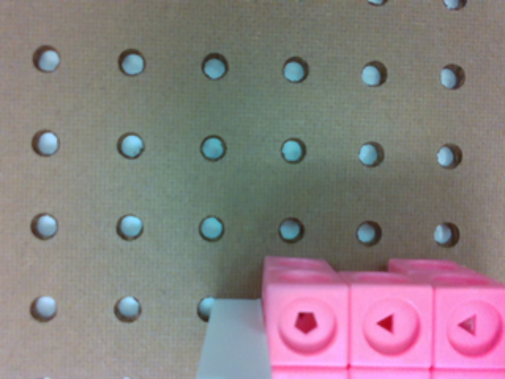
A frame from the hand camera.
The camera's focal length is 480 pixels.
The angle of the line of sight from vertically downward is 4°.
